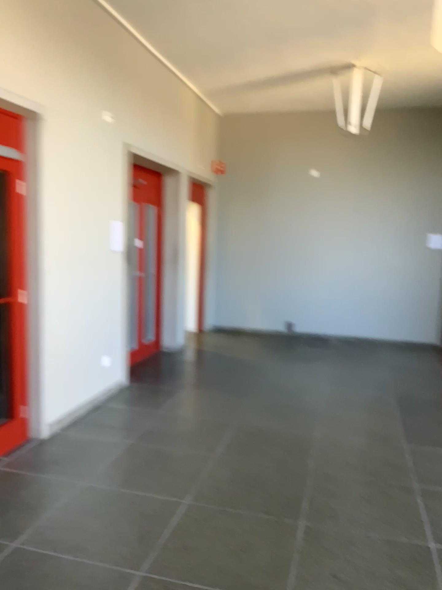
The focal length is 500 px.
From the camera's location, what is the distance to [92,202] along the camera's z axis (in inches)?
170

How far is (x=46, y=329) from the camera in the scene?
147 inches

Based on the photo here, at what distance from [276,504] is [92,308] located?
2367mm

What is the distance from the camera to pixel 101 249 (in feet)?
14.9

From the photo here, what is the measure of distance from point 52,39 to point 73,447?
9.76 feet

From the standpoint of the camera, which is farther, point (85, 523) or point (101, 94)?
point (101, 94)

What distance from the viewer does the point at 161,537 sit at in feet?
8.57

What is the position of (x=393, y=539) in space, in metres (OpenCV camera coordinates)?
(0.94, 1.35, 2.68)

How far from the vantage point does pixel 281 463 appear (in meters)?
3.51

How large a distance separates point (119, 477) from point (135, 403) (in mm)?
1419

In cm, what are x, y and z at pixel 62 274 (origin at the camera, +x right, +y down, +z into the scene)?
(-124, -11, 390)

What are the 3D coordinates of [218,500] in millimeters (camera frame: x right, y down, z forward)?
(-8, 1273, 2988)

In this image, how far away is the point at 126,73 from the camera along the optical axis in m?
4.76

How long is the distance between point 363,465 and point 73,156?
126 inches

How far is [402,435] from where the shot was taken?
408 centimetres

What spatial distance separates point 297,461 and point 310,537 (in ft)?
2.92

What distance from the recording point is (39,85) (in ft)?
11.4

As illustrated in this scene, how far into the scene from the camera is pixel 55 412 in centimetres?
392

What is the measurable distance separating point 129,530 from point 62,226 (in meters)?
2.27
